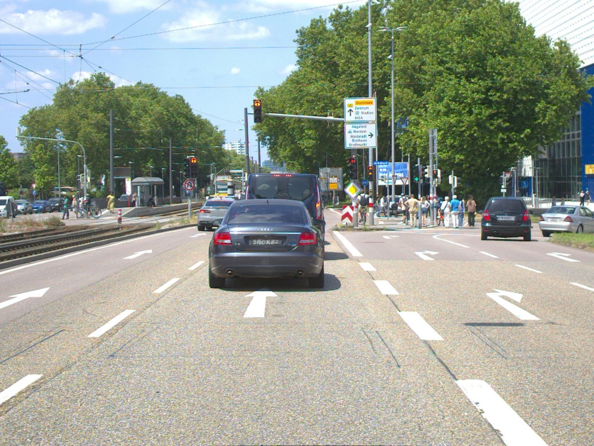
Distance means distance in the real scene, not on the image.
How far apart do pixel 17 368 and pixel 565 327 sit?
21.8 ft

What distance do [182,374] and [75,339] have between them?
114 inches

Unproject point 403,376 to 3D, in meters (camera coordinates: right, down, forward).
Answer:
(0.89, 1.28, 10.68)

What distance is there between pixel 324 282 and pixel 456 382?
9481 millimetres

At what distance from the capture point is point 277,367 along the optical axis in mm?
11113

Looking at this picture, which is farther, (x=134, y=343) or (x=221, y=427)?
(x=134, y=343)

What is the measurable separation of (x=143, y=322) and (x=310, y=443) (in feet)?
24.3

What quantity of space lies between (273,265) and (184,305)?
7.75 ft

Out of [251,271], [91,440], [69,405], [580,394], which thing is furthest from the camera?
[251,271]

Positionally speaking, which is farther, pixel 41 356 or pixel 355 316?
pixel 355 316

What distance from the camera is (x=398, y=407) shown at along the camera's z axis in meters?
9.05

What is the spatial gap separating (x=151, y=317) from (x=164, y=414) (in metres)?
6.70

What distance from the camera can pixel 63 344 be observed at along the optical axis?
12.8 m

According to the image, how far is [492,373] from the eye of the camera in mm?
10735

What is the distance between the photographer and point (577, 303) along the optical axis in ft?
59.6

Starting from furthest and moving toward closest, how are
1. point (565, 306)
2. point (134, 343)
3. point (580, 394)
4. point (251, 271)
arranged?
point (251, 271)
point (565, 306)
point (134, 343)
point (580, 394)

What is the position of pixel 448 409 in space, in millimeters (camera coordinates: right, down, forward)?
(1065, 1303, 8963)

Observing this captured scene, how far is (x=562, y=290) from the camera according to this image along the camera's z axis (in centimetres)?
2042

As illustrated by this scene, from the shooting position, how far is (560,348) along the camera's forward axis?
1278 centimetres

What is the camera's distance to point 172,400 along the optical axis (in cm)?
947

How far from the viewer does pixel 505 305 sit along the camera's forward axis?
17.6 metres

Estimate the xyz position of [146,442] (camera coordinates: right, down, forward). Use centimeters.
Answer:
(-93, 133, 781)

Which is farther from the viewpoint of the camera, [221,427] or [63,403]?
[63,403]
